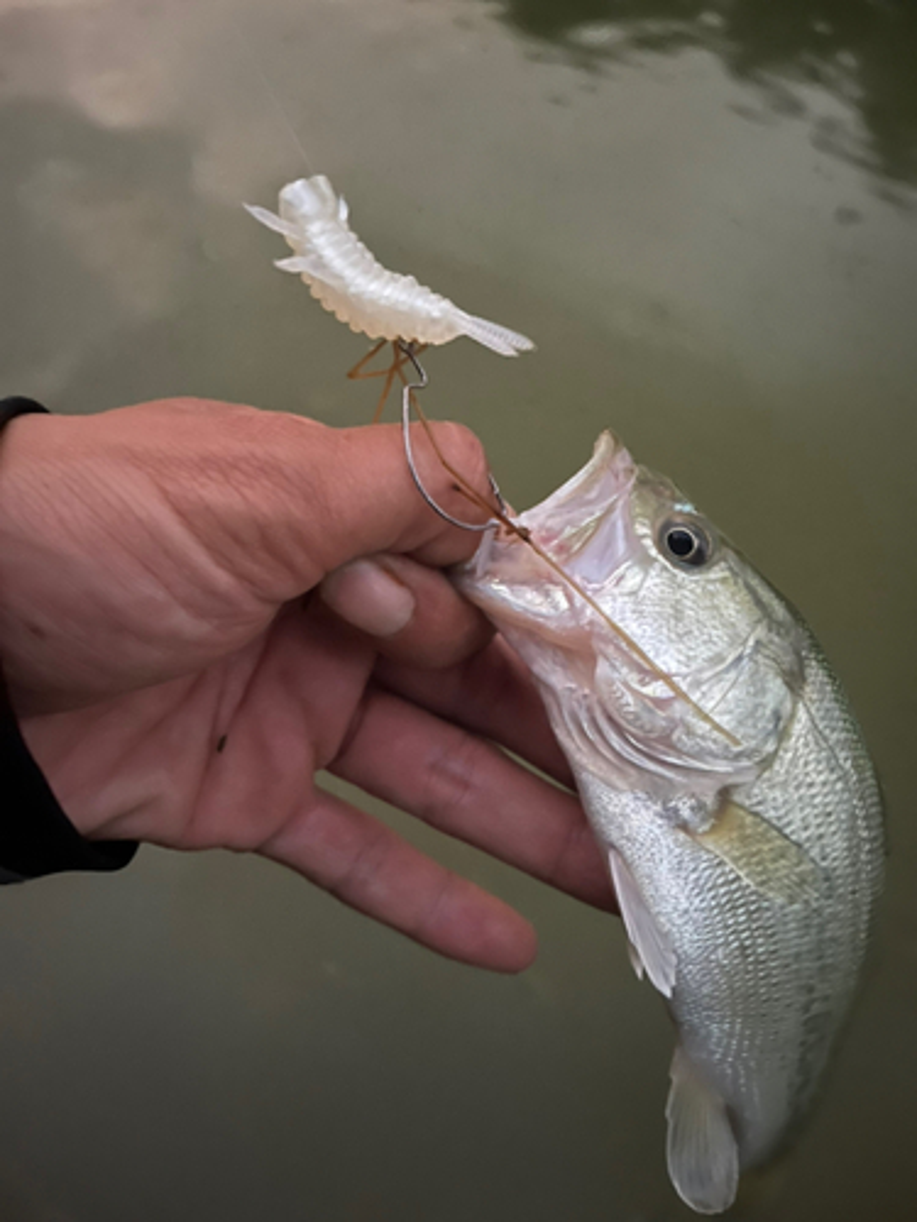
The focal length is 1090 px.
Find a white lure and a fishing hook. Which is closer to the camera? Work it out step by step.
White lure: at (368, 277), depth ~ 23.4 cm
Fishing hook: at (409, 450), depth ~ 26.3 cm
Compare the depths: 23.4 < 26.3
Closer: white lure
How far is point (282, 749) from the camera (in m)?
0.35
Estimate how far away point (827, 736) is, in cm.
31.8
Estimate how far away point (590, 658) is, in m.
0.30
